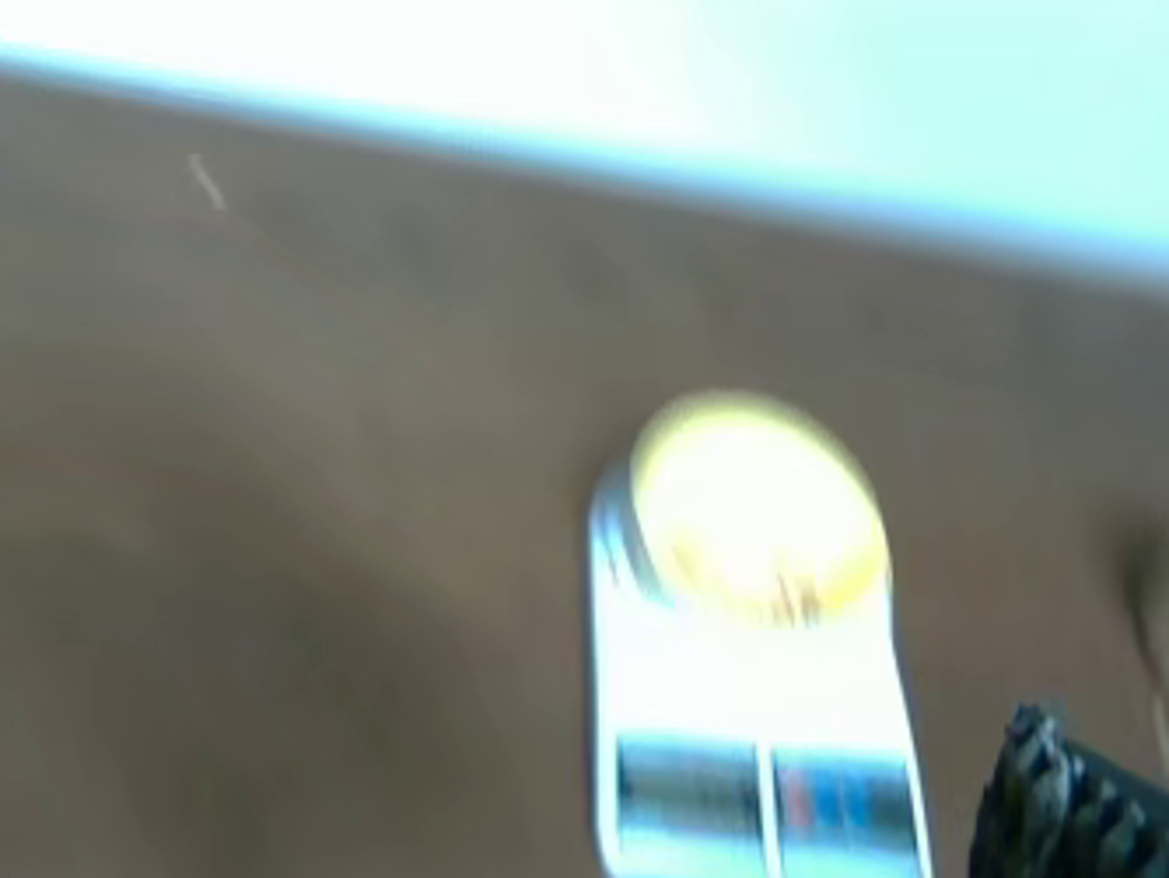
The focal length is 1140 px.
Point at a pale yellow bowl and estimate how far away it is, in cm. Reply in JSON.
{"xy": [750, 494], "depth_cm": 56.0}
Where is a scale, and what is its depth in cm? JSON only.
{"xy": [757, 806], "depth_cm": 50.1}
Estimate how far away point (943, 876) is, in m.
0.518
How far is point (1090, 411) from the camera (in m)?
0.757
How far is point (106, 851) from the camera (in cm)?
44.9
